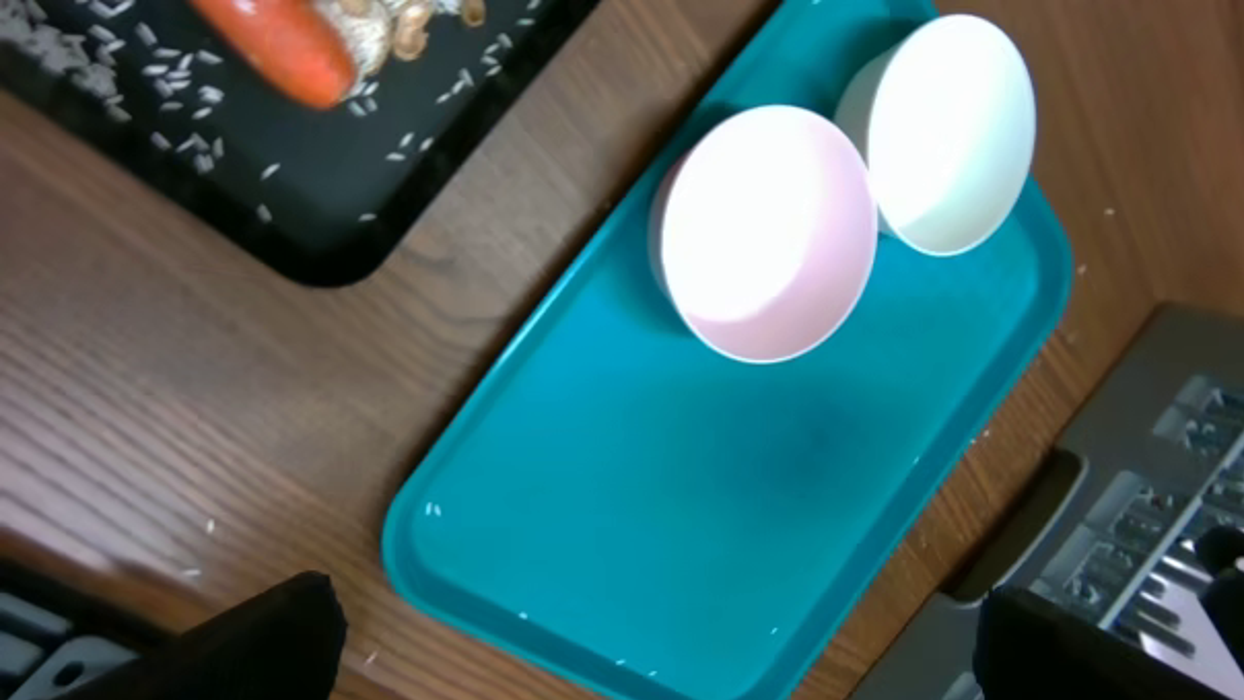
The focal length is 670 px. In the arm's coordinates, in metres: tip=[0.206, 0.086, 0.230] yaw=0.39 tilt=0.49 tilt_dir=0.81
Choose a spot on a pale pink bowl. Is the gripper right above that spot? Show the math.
Pale pink bowl: pixel (767, 219)
Spot straight below the gripper: (425, 321)
Error right in the picture ≈ 0.172 m
Error up in the picture ≈ 0.045 m
Picture right, in the arm's axes = (cos(yaw), sin(yaw)) = (cos(0.39), sin(0.39)) = (0.925, 0.380)
Picture up, in the arm's axes = (-sin(yaw), cos(yaw)) = (-0.380, 0.925)
Move = error right · picture right + error up · picture up = 0.172 · (0.925, 0.380) + 0.045 · (-0.380, 0.925) = (0.142, 0.107) m
Target = tip + move = (0.206, 0.086) + (0.142, 0.107) = (0.348, 0.193) m
Length of the move = √(0.142² + 0.107²) = 0.178 m
Lined up (within 0.02 m)? 0.178 ≥ 0.02, so no
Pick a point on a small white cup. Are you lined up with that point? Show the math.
Small white cup: pixel (936, 112)
Spot straight below the gripper: (425, 321)
Error right in the picture ≈ 0.278 m
Error up in the picture ≈ 0.104 m
Picture right, in the arm's axes = (cos(yaw), sin(yaw)) = (cos(0.39), sin(0.39)) = (0.925, 0.380)
Picture up, in the arm's axes = (-sin(yaw), cos(yaw)) = (-0.380, 0.925)
Move = error right · picture right + error up · picture up = 0.278 · (0.925, 0.380) + 0.104 · (-0.380, 0.925) = (0.218, 0.202) m
Target = tip + move = (0.206, 0.086) + (0.218, 0.202) = (0.424, 0.288) m
Length of the move = √(0.218² + 0.202²) = 0.297 m
Lined up (within 0.02 m)? 0.297 ≥ 0.02, so no
